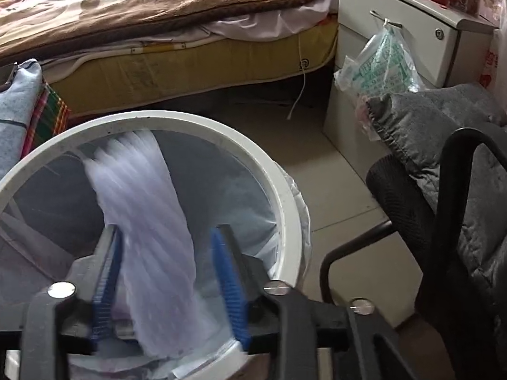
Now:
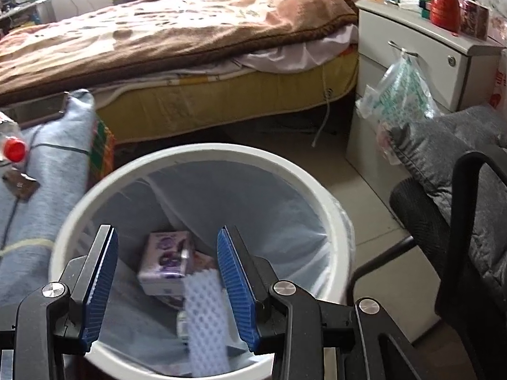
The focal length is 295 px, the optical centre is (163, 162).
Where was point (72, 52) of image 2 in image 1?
[39, 23]
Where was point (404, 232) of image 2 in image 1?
[382, 215]
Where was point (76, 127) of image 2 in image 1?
[17, 98]
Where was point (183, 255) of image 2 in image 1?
hidden
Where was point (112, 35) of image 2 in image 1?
[80, 5]
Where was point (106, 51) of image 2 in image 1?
[71, 21]
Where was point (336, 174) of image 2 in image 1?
[311, 148]
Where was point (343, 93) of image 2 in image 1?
[321, 64]
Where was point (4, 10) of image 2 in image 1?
out of view
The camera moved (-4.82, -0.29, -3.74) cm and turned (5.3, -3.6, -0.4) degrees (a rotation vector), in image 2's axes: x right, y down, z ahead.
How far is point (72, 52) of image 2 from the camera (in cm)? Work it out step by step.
Same point in image 1: (39, 23)
Lens distortion: too large to triangulate
Estimated depth ~ 101.7 cm
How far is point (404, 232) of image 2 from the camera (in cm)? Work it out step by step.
Same point in image 1: (382, 215)
Lens distortion: too large to triangulate
Estimated depth ~ 64.3 cm
